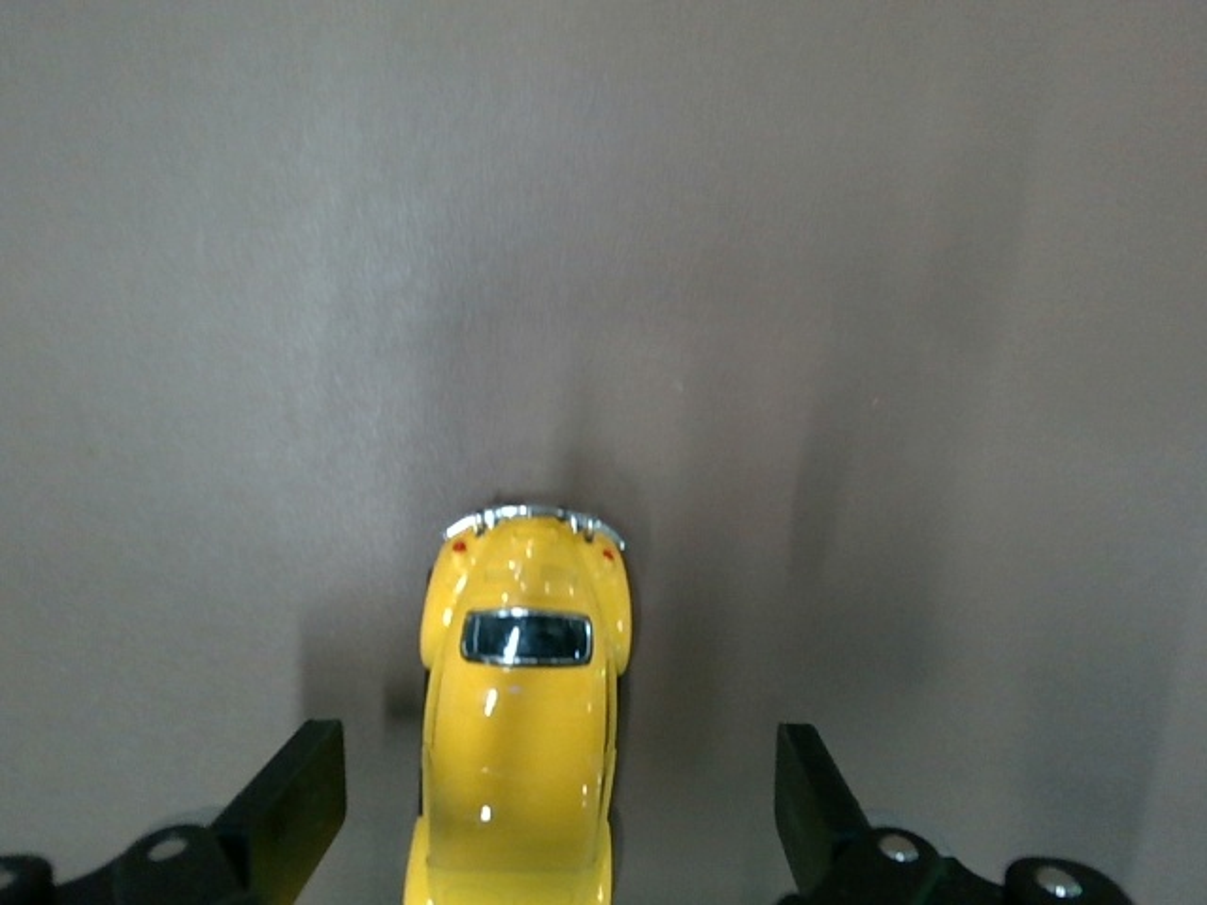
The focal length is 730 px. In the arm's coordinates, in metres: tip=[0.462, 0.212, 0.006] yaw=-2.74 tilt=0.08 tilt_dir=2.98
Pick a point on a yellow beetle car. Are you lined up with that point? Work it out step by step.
Yellow beetle car: pixel (525, 632)
Where the gripper would land: (563, 736)
Error right in the image ≈ -0.007 m
Error up in the image ≈ 0.032 m
Image right, in the arm's axes = (cos(yaw), sin(yaw)) = (cos(-2.74), sin(-2.74)) = (-0.920, -0.391)
Image up, in the arm's axes = (-sin(yaw), cos(yaw)) = (0.391, -0.920)
Move = error right · image right + error up · image up = -0.007 · (-0.920, -0.391) + 0.032 · (0.391, -0.920) = (0.019, -0.027) m
Target = tip + move = (0.462, 0.212) + (0.019, -0.027) = (0.481, 0.185) m
Length of the move = √(0.019² + (-0.027)²) = 0.033 m
Lined up (within 0.02 m)? 0.033 ≥ 0.02, so no
